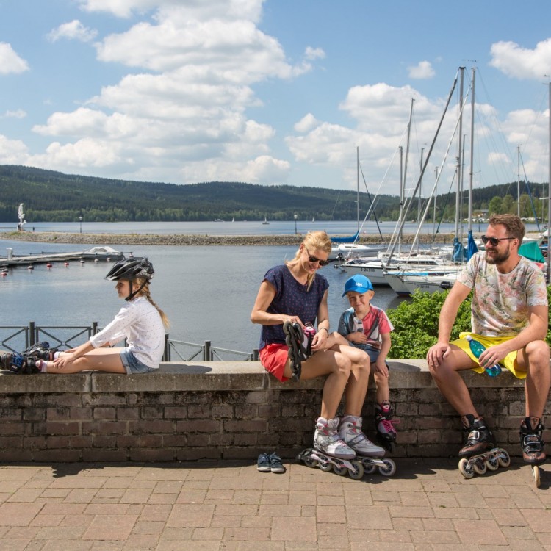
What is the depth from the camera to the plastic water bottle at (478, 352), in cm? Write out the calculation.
Edges: (466, 336), (497, 375)
True size parallel to the image plane ≈ 39.0 cm
Size in pixels = √((497 - 466)² + (375 - 336)²) = 50 px
Focal length ≈ 700 px
Depth = focal length · true size / size in pixels = 700 · 39.0 / 50 = 546.0 cm
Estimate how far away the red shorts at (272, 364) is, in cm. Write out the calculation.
Edges: (280, 343), (280, 381)
True size parallel to the image plane ≈ 30.0 cm
Size in pixels = 381 - 343 = 38 px
Depth = focal length · true size / size in pixels = 700 · 30.0 / 38 = 552.6 cm
